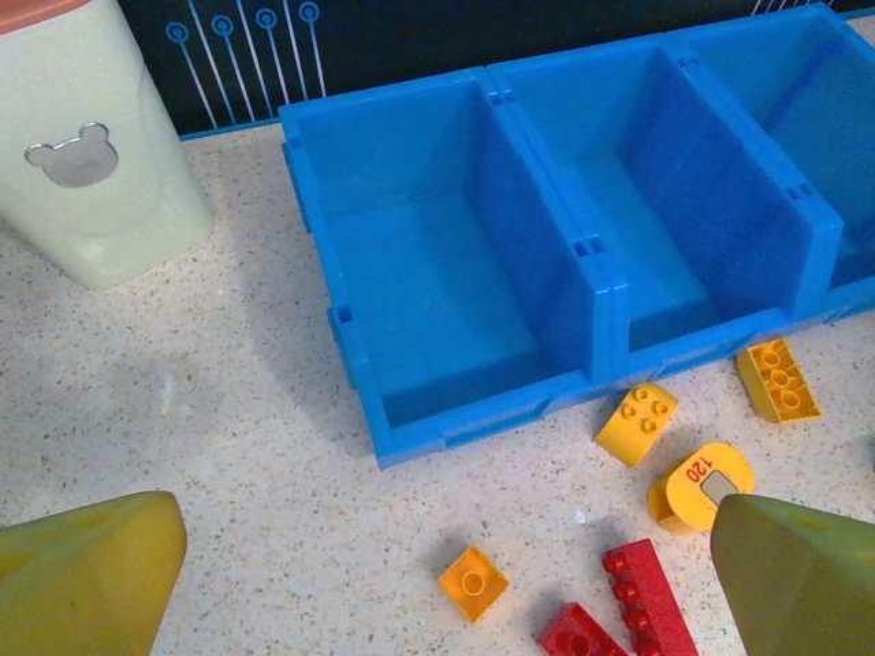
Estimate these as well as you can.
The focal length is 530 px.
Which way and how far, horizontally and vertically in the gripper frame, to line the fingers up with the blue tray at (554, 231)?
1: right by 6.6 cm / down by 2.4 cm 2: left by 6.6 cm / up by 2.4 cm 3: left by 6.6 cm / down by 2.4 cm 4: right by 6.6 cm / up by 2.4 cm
1
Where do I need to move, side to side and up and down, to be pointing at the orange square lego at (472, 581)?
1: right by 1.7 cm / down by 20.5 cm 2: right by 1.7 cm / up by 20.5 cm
1
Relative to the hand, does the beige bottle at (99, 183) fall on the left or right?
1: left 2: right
1
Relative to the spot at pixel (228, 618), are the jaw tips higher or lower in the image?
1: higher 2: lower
1
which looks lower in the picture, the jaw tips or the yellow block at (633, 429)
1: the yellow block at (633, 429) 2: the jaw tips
2
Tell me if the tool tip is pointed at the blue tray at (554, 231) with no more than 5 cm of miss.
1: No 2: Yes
1
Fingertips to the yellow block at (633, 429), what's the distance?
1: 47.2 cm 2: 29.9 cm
2
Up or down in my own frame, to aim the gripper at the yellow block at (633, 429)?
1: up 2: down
2
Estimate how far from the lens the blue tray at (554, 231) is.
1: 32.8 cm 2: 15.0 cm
1
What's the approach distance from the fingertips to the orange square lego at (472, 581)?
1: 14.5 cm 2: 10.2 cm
1
